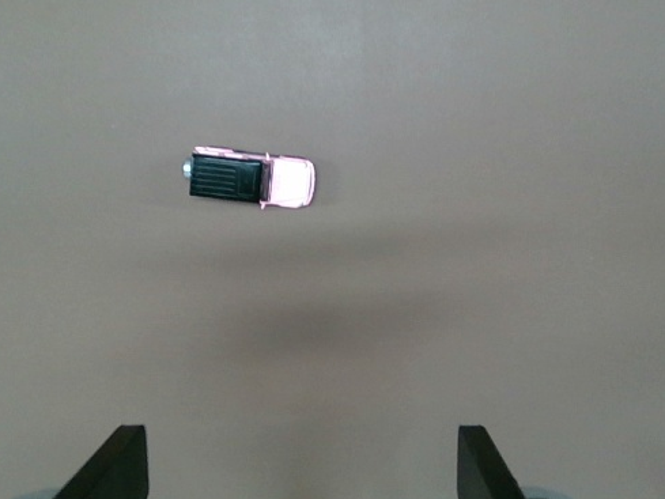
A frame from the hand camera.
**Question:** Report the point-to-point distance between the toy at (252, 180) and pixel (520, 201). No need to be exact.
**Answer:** around 289mm

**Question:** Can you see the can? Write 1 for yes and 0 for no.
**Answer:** 0

